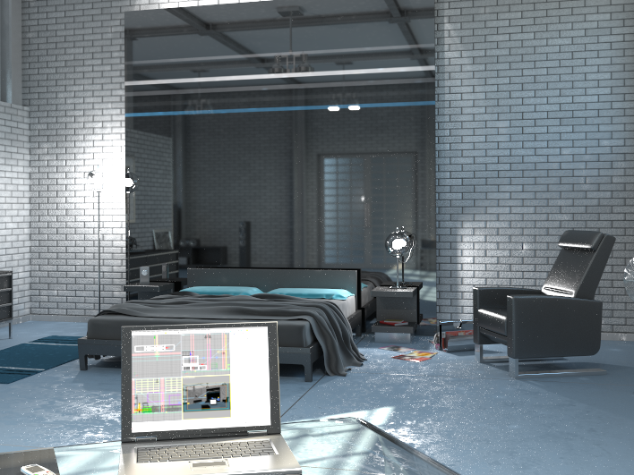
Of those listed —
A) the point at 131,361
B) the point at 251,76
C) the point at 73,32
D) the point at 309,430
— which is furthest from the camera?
the point at 73,32

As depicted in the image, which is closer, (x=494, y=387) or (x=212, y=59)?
(x=494, y=387)

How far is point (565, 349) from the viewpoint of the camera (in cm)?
613

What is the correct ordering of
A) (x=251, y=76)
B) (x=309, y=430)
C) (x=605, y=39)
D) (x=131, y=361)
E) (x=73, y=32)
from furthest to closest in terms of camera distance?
1. (x=73, y=32)
2. (x=251, y=76)
3. (x=605, y=39)
4. (x=309, y=430)
5. (x=131, y=361)

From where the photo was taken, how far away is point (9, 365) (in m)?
6.50

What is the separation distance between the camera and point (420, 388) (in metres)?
5.73

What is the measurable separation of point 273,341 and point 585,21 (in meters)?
6.82

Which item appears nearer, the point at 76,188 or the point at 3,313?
the point at 3,313

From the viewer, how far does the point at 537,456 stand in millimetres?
4184

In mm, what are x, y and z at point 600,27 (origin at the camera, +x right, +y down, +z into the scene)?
(2745, -2042, 7730)

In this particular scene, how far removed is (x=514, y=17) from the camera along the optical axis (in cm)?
791

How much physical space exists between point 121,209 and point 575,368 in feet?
16.8

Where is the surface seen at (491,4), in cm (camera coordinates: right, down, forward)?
(175, -234, 795)

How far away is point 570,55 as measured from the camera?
7799 millimetres

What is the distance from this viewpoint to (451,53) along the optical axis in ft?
26.4

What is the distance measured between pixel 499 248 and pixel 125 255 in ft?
13.2

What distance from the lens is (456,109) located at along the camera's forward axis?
8.06m

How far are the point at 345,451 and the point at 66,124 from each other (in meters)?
7.95

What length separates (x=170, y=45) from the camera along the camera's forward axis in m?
8.56

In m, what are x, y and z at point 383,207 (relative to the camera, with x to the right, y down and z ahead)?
(0.68, -0.31, 8.11)

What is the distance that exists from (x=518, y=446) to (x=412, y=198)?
3991mm

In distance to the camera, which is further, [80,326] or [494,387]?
[80,326]

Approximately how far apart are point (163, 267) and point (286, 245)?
1.41 m
